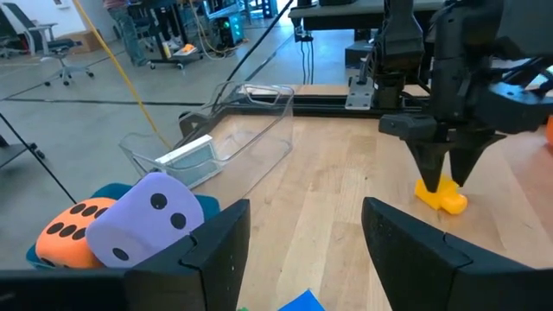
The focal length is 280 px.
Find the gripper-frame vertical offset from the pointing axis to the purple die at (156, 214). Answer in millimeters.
80 down
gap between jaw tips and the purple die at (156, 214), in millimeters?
192
